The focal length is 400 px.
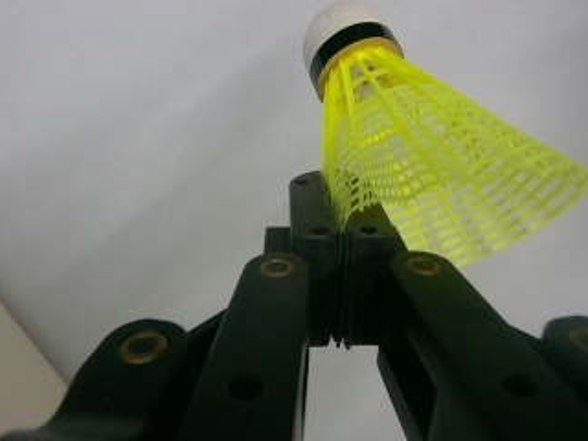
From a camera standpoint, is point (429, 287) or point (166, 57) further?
point (166, 57)

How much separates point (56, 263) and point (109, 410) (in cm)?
16.3

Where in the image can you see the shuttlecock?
(440,175)

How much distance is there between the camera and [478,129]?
0.086 metres

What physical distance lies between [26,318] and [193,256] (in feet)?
0.266

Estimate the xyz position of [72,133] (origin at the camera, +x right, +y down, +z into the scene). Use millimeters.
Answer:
(-106, -42, 192)

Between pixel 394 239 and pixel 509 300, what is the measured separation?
0.494 ft

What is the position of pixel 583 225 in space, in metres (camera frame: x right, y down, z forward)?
(0.151, 0.002, 0.205)

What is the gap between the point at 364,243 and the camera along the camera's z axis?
8.3cm

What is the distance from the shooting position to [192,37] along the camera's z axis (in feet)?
0.652

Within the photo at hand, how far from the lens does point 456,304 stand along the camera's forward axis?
0.067 m

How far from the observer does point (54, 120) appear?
19.1 cm

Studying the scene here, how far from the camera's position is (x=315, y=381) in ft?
0.625

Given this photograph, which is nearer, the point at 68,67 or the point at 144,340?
the point at 144,340

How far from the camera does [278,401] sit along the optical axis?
4.9cm

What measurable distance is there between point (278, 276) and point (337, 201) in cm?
3.0

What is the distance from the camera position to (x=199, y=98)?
19.7 cm

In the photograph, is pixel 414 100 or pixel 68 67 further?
pixel 68 67
